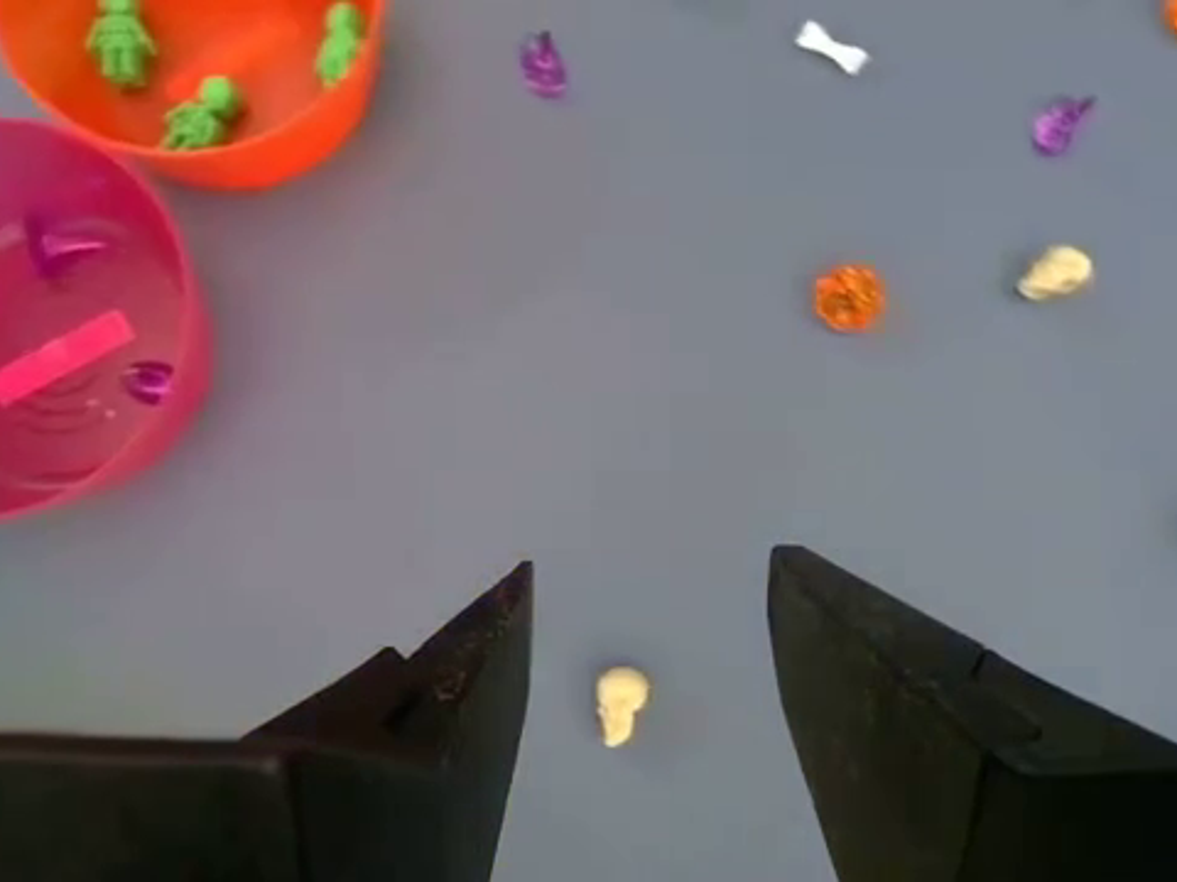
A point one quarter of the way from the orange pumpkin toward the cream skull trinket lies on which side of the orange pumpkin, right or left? Left.
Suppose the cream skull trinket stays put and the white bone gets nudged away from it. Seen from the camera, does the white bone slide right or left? Right.
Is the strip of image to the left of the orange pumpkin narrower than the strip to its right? No.
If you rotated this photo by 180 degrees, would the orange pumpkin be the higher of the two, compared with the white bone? Yes.
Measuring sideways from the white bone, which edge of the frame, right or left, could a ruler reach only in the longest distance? Left.
